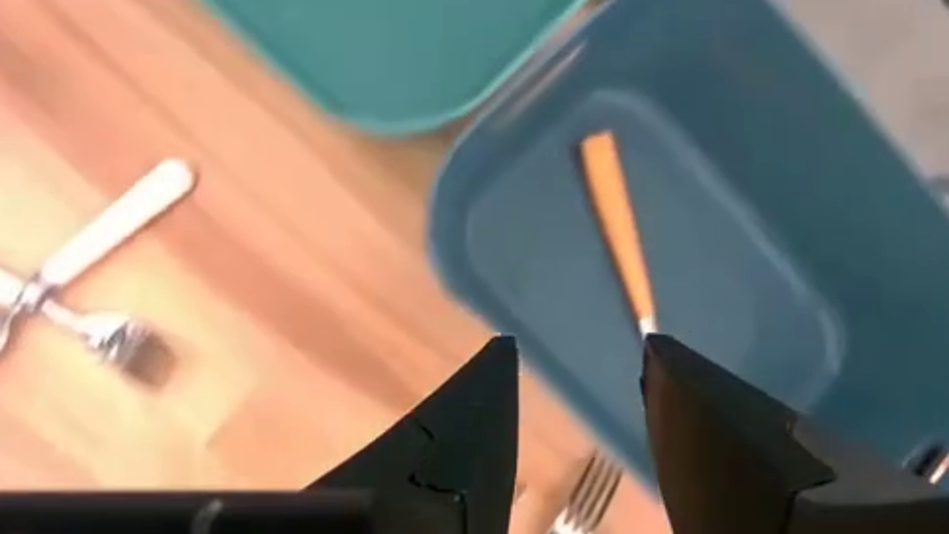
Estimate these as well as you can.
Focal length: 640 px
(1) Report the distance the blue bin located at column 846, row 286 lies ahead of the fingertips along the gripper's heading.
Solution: ~24.7 cm
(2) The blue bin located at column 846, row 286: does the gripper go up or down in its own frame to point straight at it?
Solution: down
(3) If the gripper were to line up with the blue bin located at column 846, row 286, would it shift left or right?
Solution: right
